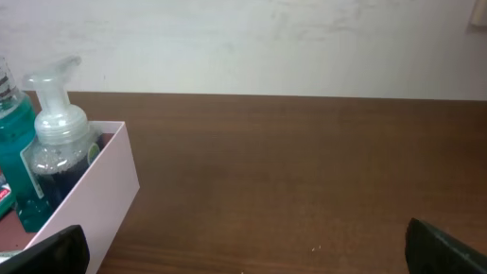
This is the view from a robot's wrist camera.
Prompt: How far should the end effector advance along its axis to be level with the bottle near (5, 129)?
Response: 16.5 cm.

Prompt: Relative to the gripper, is the bottle near (5, 129) on the left? Write 1 for yes and 0 for no.
Response: 1

